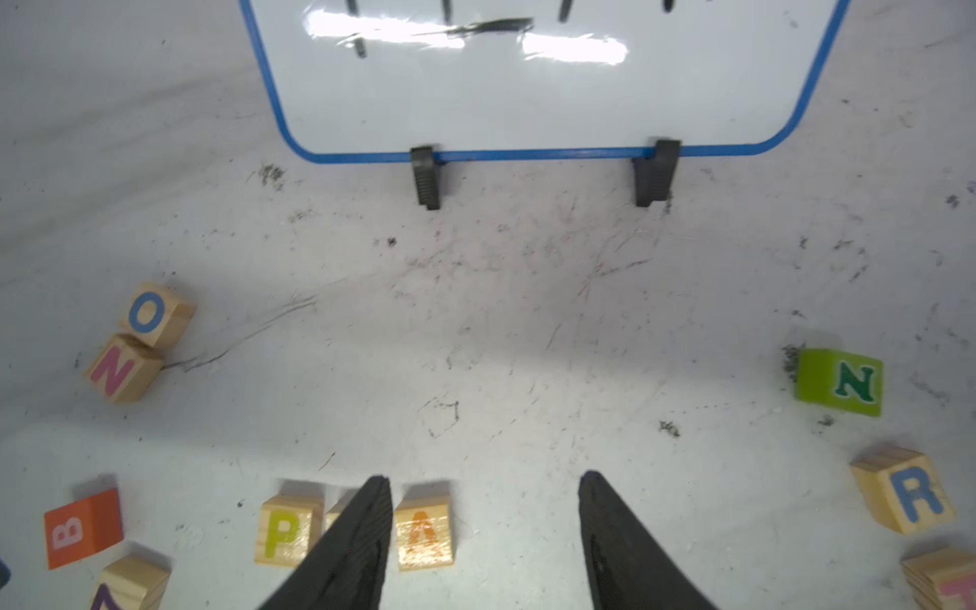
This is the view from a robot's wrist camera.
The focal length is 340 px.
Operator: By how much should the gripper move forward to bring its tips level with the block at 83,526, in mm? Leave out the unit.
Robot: 57
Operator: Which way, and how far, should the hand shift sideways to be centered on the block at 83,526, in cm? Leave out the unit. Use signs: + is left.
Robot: 23.1
